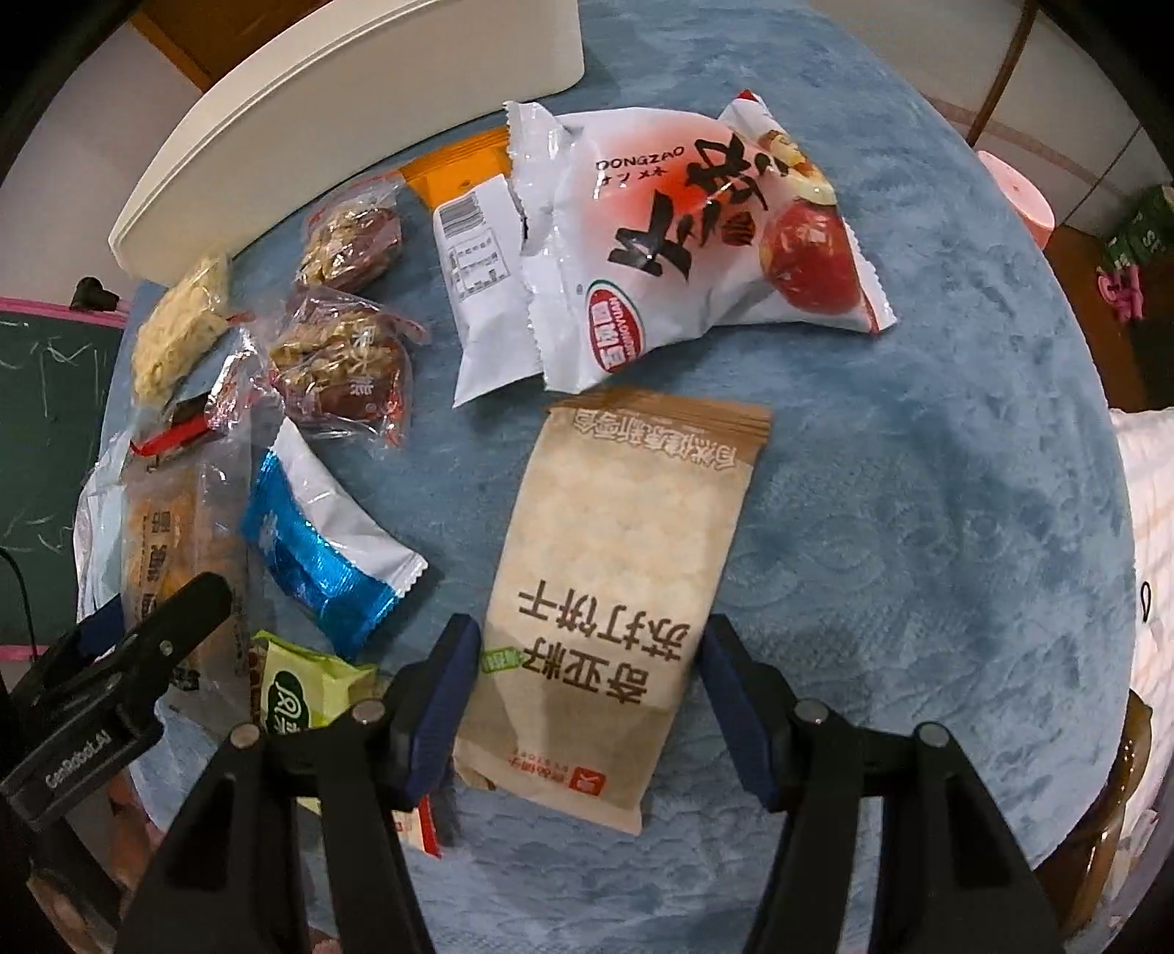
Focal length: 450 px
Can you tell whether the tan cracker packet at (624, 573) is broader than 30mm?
yes
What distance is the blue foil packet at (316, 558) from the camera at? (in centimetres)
11.9cm
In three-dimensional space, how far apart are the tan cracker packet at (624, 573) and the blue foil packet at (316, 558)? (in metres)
0.093m
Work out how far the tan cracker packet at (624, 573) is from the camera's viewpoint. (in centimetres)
11.1cm
